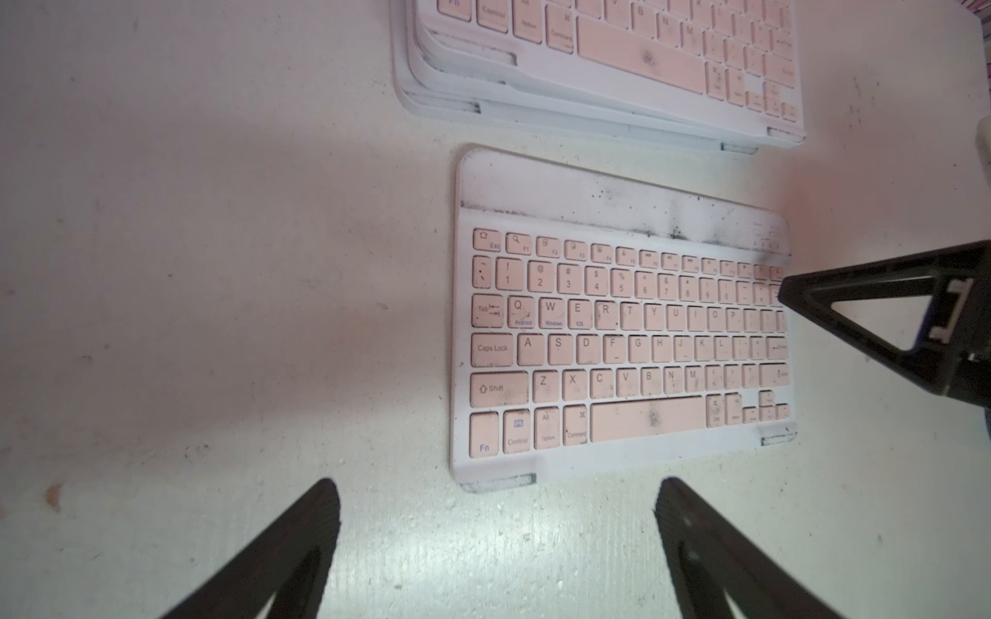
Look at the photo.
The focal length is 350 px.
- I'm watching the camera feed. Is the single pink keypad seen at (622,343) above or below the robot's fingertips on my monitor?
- Above.
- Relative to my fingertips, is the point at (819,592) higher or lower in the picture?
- Lower.
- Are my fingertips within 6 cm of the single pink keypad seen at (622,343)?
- No.
